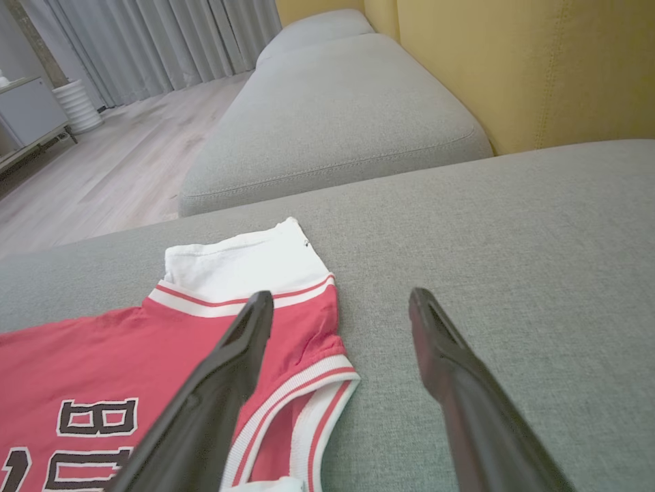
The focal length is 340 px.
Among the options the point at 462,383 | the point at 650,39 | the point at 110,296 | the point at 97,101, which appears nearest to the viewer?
the point at 462,383

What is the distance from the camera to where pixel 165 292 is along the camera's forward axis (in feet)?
0.905

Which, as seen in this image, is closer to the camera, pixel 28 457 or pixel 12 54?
pixel 28 457

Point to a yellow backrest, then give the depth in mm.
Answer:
[580,61], 418 mm

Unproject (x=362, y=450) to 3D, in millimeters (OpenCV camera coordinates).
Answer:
(18, 107, 167)

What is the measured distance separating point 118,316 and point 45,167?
2789 mm

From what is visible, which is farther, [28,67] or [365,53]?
[28,67]

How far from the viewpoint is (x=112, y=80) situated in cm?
344.9

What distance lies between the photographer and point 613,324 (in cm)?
18.9

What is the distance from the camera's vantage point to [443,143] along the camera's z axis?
54.0 cm

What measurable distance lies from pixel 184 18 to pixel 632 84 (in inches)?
145.96

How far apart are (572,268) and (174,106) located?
3.254 metres

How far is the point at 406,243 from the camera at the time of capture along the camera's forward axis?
0.929ft

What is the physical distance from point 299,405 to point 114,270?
279 millimetres

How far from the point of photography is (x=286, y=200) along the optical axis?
41.2 cm

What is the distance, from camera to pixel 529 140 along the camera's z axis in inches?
19.83

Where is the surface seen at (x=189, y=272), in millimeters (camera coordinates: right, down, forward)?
(-121, 23, 296)

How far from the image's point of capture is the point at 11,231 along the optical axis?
159.3 centimetres
